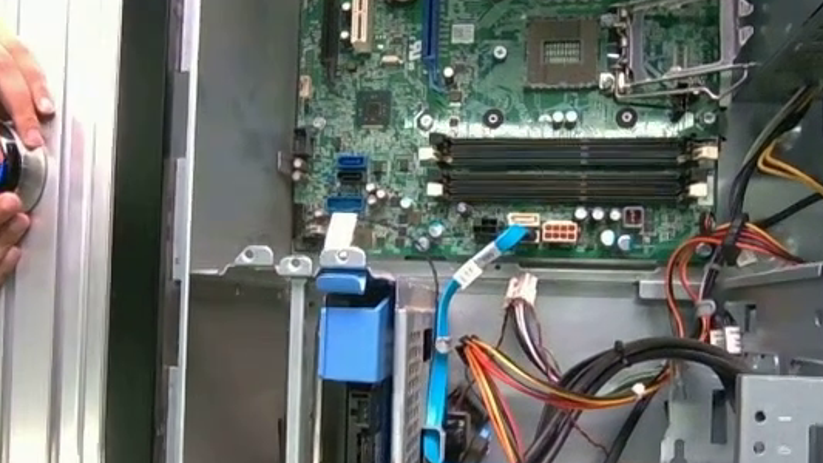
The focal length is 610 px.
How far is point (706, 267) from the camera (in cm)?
32.5
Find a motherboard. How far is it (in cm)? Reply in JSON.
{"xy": [533, 77], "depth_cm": 35.2}
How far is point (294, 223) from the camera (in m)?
0.374
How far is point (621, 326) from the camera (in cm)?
35.6
